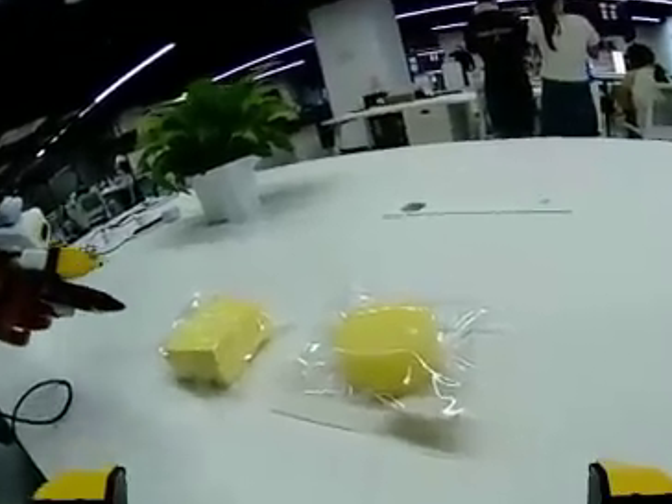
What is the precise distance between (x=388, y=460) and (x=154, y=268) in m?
0.64

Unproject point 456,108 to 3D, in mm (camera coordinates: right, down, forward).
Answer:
(969, -1211, 2952)

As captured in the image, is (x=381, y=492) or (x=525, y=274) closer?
(x=381, y=492)

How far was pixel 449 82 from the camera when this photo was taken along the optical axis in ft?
14.83

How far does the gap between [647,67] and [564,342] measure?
2539mm

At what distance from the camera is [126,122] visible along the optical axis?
209.53 inches

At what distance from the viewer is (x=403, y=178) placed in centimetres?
82.0

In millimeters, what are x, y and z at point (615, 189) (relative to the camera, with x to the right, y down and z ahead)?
(458, -120, 520)

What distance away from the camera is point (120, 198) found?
4.93 meters

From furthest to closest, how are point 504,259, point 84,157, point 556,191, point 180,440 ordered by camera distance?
point 84,157, point 556,191, point 504,259, point 180,440

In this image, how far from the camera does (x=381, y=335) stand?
0.27 metres

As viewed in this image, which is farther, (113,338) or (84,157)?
(84,157)

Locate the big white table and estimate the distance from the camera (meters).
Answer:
(650, 325), 0.241 meters

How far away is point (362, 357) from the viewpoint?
0.26 m

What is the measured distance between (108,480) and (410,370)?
210mm

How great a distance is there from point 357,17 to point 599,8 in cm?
328.2

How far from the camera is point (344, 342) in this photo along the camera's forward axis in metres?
0.28

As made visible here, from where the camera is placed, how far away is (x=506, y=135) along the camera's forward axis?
2.47 m
